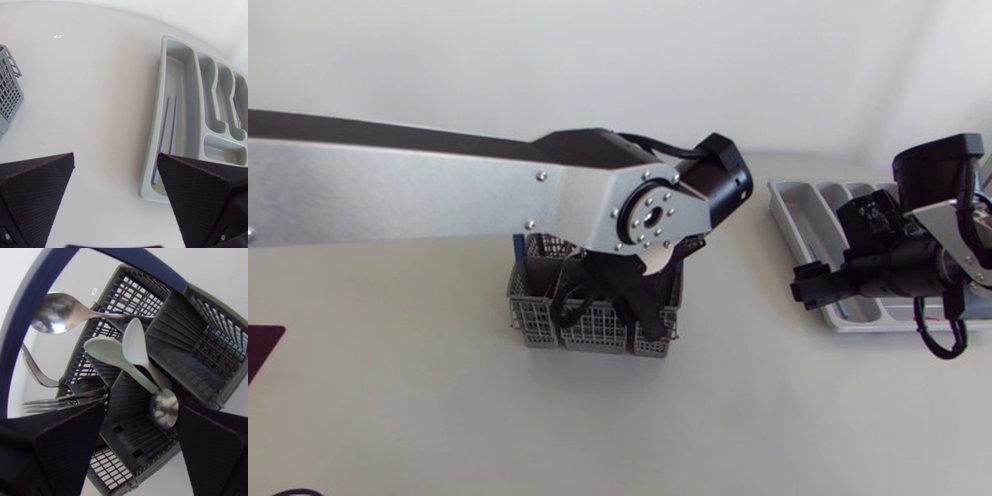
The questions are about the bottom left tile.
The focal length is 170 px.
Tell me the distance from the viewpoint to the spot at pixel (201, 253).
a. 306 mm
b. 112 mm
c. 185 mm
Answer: a.
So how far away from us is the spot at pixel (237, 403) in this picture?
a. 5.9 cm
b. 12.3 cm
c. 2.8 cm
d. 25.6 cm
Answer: d.
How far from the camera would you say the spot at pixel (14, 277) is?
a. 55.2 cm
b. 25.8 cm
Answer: a.
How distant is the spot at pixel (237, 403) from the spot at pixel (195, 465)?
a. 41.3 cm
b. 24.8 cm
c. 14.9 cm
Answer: b.
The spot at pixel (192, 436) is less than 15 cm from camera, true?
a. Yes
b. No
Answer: a.
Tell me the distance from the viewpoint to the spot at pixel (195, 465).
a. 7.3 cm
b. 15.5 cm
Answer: a.
